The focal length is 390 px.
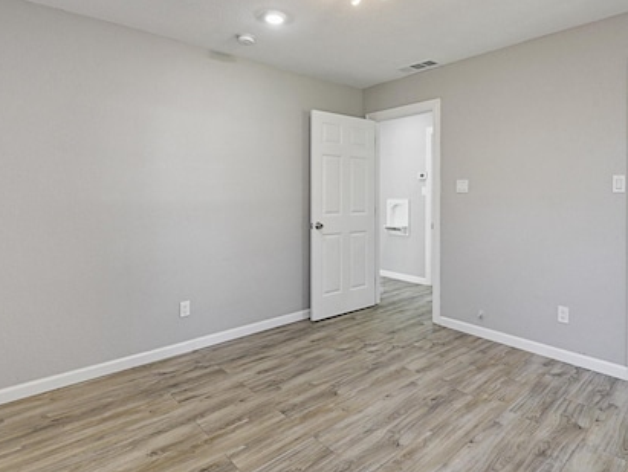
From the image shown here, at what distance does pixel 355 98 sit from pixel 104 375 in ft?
11.5

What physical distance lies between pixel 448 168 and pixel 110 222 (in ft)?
9.42

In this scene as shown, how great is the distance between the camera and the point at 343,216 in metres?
4.29

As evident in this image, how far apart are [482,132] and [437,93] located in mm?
654

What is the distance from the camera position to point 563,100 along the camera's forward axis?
272 cm

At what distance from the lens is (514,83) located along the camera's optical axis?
3.03 meters

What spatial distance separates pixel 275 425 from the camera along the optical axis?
241cm

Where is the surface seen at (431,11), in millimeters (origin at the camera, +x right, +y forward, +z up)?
(817, 2472, 1553)

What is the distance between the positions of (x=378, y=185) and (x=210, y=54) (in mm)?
2226

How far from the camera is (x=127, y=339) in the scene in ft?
10.8

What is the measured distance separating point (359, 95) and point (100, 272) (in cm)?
315

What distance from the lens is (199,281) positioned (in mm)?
3593

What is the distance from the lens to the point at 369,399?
2603mm

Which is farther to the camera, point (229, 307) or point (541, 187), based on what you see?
point (229, 307)

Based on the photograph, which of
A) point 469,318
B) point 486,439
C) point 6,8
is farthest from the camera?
point 469,318

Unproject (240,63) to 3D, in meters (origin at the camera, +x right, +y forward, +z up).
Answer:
(-0.65, 3.62, 1.61)

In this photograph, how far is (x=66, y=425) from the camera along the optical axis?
103 inches

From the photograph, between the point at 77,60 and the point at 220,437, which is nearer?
the point at 220,437

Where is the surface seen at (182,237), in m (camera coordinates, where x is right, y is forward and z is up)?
(-1.04, 3.47, 0.02)

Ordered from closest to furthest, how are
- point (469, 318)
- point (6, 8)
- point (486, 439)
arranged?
point (486, 439) < point (6, 8) < point (469, 318)

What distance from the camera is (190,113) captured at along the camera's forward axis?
3.39 m

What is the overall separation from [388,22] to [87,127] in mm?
2276

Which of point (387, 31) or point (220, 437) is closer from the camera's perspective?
point (220, 437)
